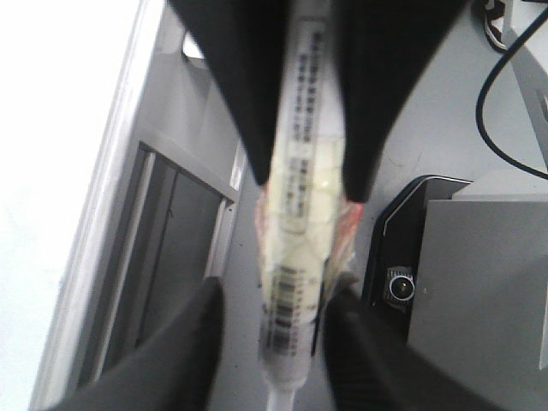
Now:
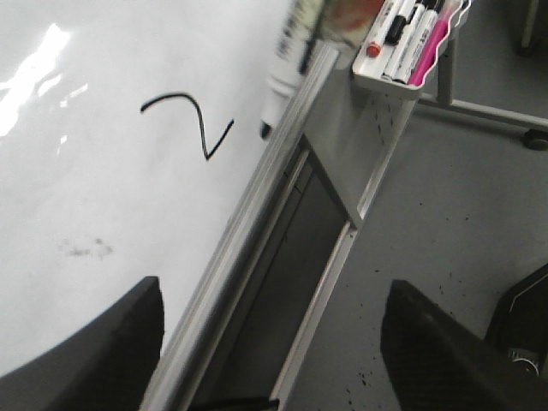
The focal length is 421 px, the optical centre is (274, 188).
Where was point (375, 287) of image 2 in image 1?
hidden
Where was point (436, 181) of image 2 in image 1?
hidden
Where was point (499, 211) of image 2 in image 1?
hidden
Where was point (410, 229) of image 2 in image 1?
hidden
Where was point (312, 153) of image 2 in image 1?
[160, 152]
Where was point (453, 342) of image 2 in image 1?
on the gripper
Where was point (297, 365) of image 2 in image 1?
hidden
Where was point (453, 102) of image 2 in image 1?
hidden
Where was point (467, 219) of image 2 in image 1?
hidden
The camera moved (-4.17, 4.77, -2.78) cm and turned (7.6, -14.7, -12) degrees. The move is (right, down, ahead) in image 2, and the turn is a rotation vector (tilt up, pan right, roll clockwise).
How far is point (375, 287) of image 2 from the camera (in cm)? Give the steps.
In image 1: hidden, so can't triangulate
Depth ≈ 107.8 cm
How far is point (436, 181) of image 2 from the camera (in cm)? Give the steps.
In image 1: hidden, so can't triangulate
Depth ≈ 112.7 cm
